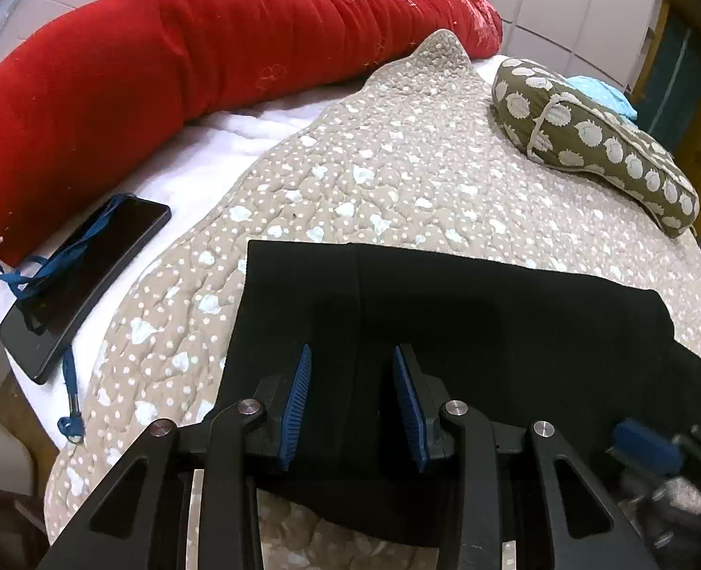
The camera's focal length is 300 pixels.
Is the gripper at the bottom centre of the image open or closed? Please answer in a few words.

It is open.

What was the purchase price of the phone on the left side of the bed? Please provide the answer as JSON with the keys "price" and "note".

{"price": null, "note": "The purchase price cannot be determined from the photo."}

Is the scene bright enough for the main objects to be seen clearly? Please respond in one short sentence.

Yes, the scene is lit well enough for the main objects to be seen clearly.

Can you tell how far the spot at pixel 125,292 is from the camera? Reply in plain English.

The distance between the camera and the spot at pixel 125,292 comes out to 14.5 centimeters.

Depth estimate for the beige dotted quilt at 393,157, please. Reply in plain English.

The beige dotted quilt at 393,157 appears at a camera distance of 24.2 centimeters.

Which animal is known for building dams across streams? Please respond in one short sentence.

The beaver is known for building dams across streams.

